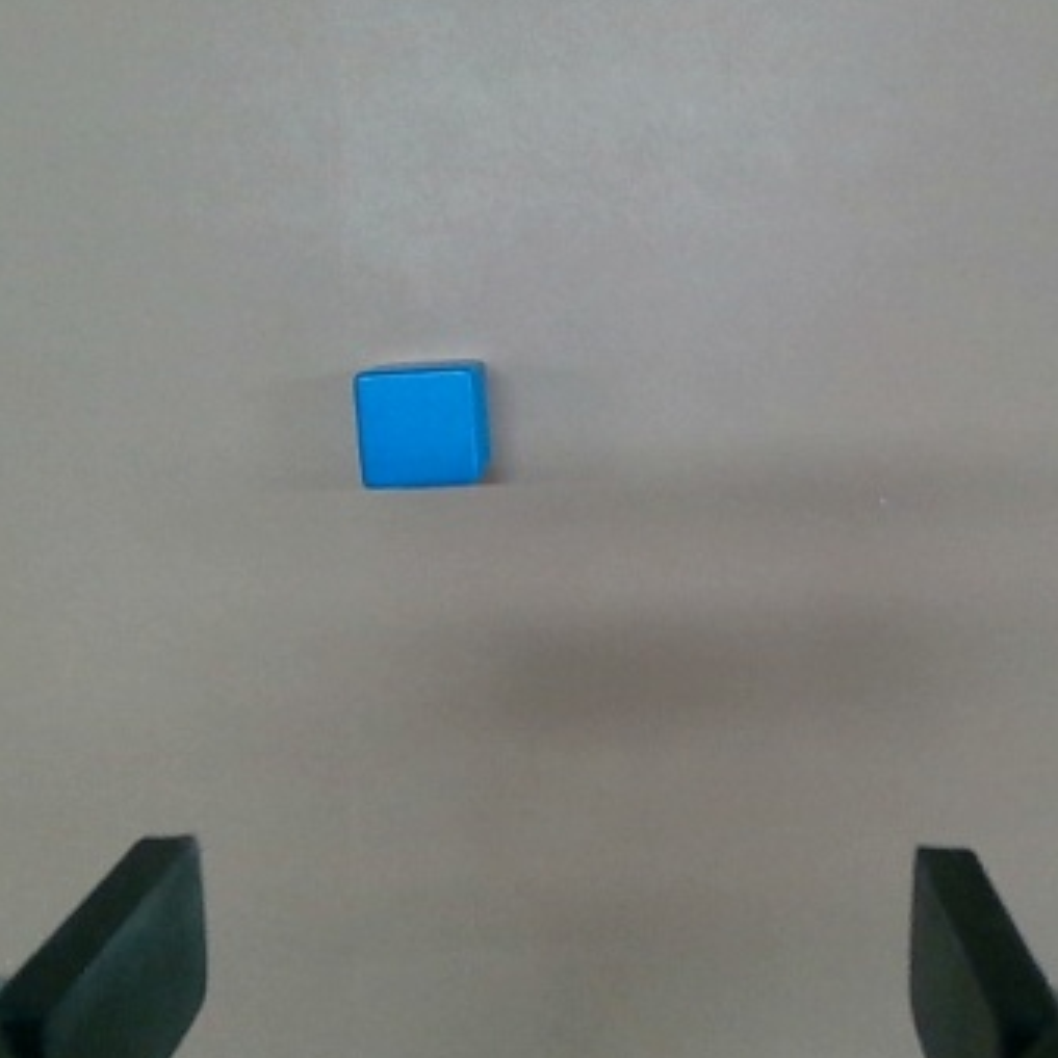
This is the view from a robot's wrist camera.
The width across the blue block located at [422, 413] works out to 5.5 centimeters.
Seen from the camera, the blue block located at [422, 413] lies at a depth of 50.8 centimeters.
